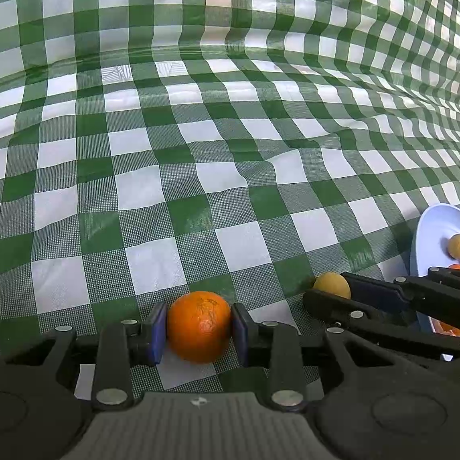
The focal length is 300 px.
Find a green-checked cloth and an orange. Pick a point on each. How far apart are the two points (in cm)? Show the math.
Green-checked cloth: at (150, 137), depth: about 23.7 cm
Orange: at (199, 318), depth: about 13.1 cm
Offset in the image plane: about 12.7 cm
Depth offset = 23.7 - 13.1 = 10.6 cm
Distance = sqrt(offset in the image plane^2 + depth offset^2) = sqrt(12.7^2 + 10.6^2) = 16.5 cm
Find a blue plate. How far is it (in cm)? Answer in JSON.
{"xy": [442, 220], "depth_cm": 23.2}
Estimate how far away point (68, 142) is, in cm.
21.9
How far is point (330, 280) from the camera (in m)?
0.177
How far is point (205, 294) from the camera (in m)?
0.143
